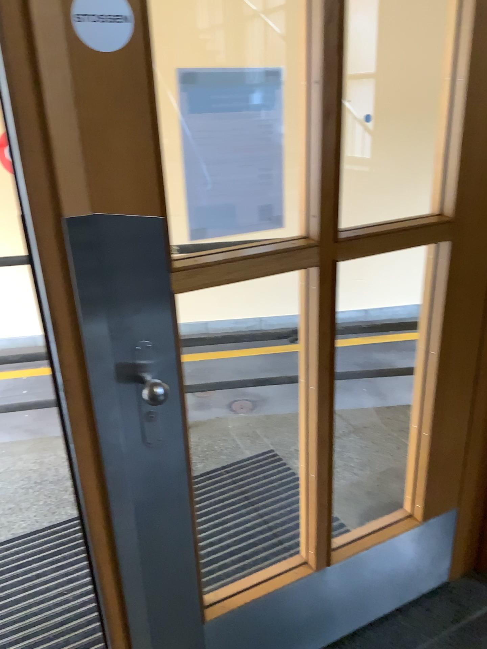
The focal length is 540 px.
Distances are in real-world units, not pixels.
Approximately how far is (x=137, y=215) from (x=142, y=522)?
0.65m

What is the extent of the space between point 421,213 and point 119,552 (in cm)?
103

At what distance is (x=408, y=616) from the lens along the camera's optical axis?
1.68 meters

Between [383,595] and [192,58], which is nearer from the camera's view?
[192,58]

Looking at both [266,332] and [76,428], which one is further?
[266,332]

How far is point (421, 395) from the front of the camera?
148 centimetres

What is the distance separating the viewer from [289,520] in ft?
6.78

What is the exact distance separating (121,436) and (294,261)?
0.49 meters

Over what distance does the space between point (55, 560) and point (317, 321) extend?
1374 mm

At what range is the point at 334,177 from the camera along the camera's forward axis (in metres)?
1.10

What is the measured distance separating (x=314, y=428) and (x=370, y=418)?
1.51m

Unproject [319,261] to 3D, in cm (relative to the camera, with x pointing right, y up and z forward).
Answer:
(16, 12, 114)

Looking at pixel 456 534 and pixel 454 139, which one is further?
pixel 456 534

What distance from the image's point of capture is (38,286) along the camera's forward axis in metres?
0.93

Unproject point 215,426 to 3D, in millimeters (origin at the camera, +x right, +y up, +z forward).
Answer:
(-137, -554, 2762)

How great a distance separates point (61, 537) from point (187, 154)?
1.60 meters

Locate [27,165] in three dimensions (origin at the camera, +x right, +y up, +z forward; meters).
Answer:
(-0.33, 0.24, 0.84)

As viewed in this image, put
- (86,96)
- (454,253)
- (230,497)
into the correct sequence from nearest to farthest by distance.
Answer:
(86,96), (454,253), (230,497)

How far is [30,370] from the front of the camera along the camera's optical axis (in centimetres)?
251

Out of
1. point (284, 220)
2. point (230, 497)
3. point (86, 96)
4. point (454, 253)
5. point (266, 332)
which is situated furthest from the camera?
point (266, 332)

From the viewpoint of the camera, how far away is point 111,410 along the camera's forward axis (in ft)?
3.41

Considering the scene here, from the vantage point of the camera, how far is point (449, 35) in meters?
1.17

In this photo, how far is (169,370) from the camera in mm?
1043
